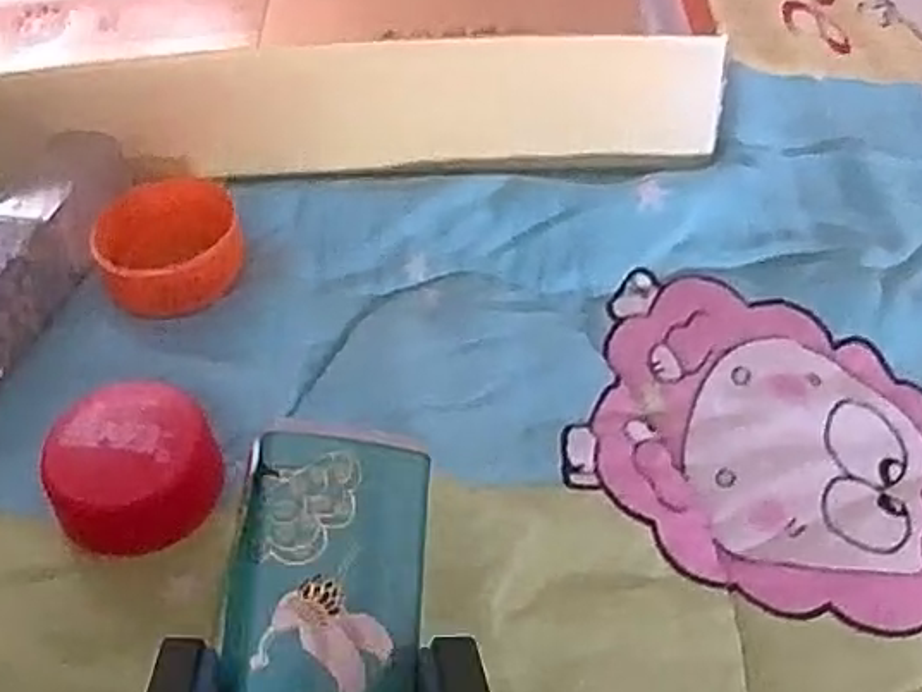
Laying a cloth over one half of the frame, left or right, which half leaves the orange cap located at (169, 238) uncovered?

Right

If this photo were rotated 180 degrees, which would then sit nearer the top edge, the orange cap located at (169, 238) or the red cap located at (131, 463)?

The red cap

